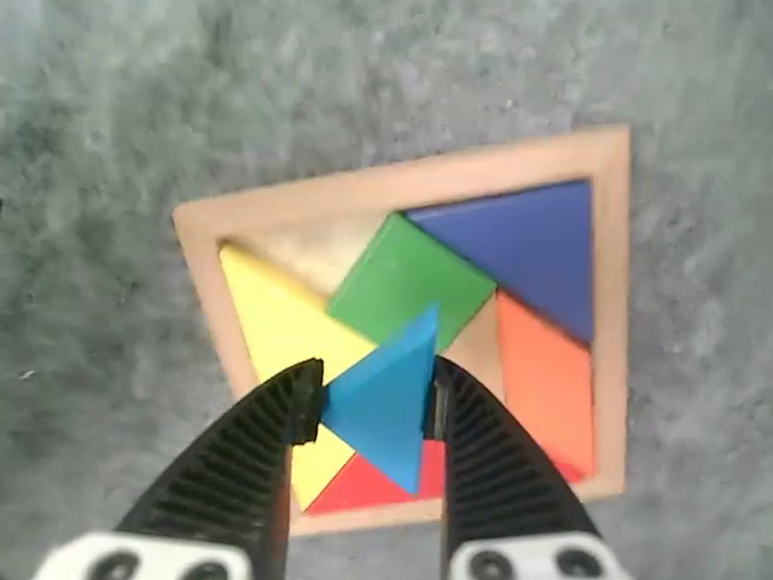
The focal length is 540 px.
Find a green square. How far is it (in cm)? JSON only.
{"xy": [406, 271], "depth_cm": 15.2}
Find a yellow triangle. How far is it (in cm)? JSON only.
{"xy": [288, 329], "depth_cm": 16.0}
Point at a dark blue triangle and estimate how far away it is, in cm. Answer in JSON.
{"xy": [527, 238], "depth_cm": 14.9}
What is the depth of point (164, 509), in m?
0.082
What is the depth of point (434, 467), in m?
0.184
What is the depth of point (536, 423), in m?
0.174
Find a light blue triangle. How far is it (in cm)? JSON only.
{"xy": [377, 401], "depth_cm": 11.4}
